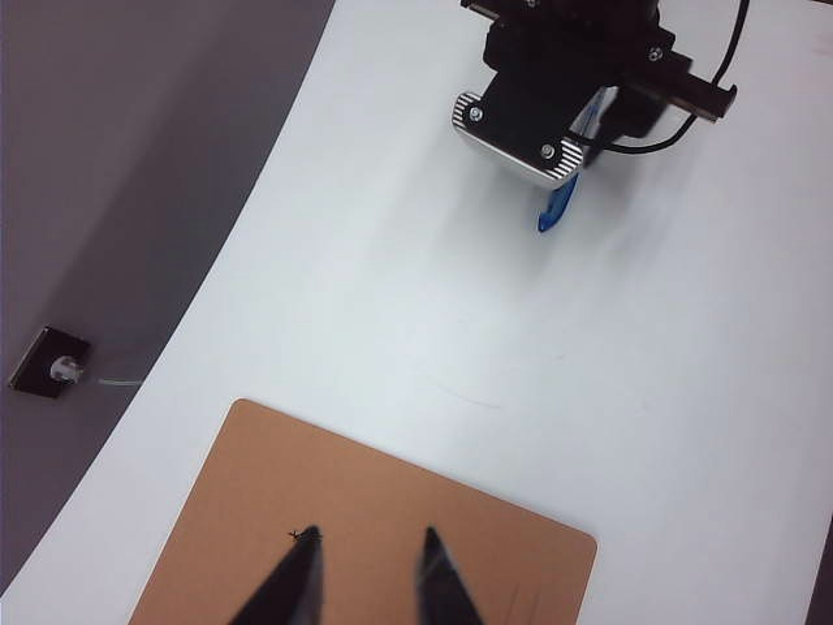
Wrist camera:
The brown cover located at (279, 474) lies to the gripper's left.
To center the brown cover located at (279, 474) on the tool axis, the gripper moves 9.1 centimetres left and 20.2 centimetres down.
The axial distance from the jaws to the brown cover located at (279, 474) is 22.4 centimetres.
